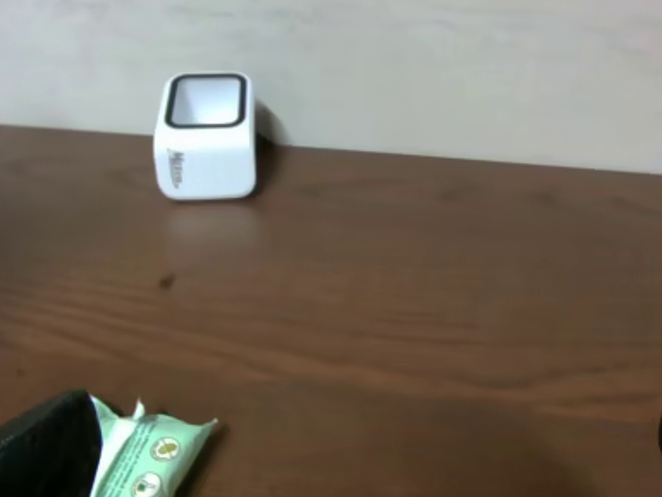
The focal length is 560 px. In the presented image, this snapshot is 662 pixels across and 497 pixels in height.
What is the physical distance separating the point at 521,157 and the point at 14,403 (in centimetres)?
49.0

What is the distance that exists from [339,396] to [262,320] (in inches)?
3.30

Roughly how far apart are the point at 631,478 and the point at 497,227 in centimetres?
24.0

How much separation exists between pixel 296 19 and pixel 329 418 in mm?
403

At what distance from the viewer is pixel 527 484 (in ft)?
0.87

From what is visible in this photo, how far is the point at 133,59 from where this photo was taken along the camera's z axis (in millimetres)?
609

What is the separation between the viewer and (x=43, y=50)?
0.62 metres

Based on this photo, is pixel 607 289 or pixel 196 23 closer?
pixel 607 289

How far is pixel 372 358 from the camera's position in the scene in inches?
13.43

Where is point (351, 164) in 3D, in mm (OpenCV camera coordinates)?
(23, -88, 579)

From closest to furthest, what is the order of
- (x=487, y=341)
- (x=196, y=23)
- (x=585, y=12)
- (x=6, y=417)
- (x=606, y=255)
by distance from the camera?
1. (x=6, y=417)
2. (x=487, y=341)
3. (x=606, y=255)
4. (x=585, y=12)
5. (x=196, y=23)

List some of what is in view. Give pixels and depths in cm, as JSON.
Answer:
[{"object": "pale wall", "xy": [547, 26], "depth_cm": 50.2}, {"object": "packet", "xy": [143, 465], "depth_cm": 25.3}, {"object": "scanner", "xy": [203, 136], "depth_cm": 48.6}]

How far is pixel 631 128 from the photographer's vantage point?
53.6 centimetres

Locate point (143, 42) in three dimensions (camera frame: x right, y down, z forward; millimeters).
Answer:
(-197, -218, 595)

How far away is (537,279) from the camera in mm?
405

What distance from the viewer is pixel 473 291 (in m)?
0.40

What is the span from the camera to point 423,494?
0.26 meters

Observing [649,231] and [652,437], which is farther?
[649,231]
